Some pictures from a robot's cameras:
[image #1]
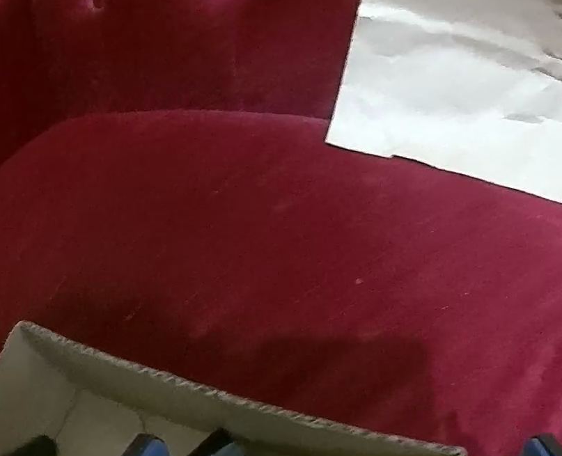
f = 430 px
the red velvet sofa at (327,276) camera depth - 263 millimeters
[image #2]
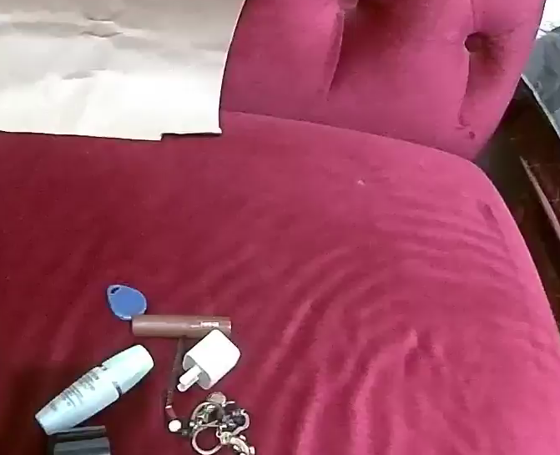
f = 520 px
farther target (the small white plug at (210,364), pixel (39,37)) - pixel (39,37)
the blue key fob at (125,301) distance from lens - 372 millimeters
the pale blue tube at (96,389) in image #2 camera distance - 305 millimeters
